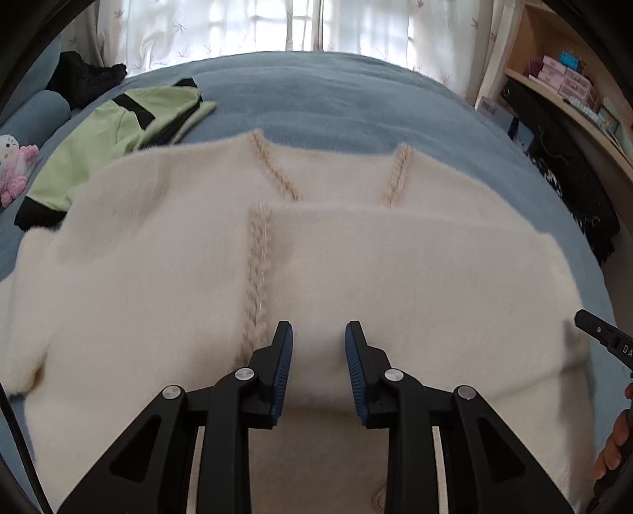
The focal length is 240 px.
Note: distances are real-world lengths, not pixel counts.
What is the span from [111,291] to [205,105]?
1.054 feet

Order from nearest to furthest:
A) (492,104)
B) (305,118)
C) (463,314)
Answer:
1. (463,314)
2. (305,118)
3. (492,104)

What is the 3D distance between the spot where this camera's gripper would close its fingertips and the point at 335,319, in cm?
1.6

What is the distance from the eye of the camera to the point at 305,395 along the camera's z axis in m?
0.113

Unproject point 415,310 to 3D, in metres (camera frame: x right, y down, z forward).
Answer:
(0.065, 0.027, 0.148)

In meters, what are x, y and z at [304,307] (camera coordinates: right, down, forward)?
(-0.007, 0.023, 0.142)

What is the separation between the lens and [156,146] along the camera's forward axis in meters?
0.220

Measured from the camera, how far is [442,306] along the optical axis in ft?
0.498

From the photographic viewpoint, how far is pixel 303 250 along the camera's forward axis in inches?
6.57

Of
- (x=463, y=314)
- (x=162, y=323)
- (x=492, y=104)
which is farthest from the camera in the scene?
(x=492, y=104)

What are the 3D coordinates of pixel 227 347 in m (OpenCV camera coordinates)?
(-0.048, 0.043, 0.124)

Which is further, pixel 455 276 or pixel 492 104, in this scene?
pixel 492 104

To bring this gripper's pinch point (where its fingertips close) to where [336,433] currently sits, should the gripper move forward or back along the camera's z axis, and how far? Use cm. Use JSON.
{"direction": "back", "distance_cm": 2.7}

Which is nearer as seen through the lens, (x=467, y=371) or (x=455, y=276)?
(x=467, y=371)

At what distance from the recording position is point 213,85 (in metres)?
0.371

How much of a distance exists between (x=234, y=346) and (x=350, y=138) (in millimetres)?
277

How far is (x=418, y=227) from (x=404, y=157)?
0.113 meters

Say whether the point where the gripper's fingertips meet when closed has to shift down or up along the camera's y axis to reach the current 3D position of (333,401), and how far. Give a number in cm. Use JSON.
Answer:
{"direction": "down", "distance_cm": 3.4}

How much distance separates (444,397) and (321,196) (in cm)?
17.8

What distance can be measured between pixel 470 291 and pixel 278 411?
16.2cm

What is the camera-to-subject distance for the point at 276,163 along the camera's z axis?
0.736 feet

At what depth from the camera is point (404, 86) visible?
0.497 metres

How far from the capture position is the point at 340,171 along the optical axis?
0.229m

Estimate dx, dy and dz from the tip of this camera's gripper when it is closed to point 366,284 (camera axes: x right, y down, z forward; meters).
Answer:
(0.033, -0.024, 0.025)

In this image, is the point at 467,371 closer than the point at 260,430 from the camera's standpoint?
No

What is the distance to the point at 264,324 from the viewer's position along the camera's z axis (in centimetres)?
13.2

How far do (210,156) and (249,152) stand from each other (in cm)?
4.1
